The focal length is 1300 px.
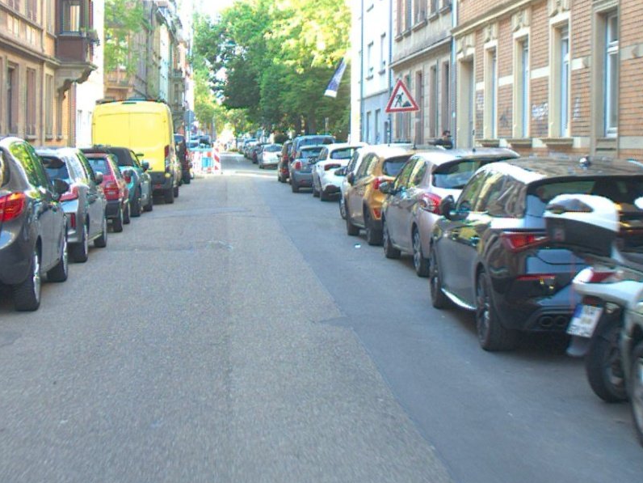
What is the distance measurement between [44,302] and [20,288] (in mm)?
349

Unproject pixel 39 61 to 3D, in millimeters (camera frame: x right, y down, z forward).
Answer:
(-8927, -5401, 40782)

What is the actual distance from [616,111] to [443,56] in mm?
15588

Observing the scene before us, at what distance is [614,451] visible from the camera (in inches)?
280

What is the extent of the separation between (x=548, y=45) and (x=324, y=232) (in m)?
5.45

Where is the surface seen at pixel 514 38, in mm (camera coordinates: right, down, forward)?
(4040, -4037, 27286)

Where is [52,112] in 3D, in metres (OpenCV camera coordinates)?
(-9.29, -4.23, 44.49)

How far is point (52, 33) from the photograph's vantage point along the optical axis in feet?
145

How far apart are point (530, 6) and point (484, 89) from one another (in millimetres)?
5112

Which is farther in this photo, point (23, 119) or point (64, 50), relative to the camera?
point (64, 50)

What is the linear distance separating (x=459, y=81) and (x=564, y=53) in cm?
971

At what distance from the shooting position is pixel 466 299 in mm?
11520

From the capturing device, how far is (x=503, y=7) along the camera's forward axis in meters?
27.6

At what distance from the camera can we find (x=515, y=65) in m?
27.3

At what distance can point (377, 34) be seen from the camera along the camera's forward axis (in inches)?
2067

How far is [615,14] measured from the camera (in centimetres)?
2108

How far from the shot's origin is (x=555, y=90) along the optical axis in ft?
79.2

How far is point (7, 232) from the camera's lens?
38.2 ft

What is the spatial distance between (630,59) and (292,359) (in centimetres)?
1160
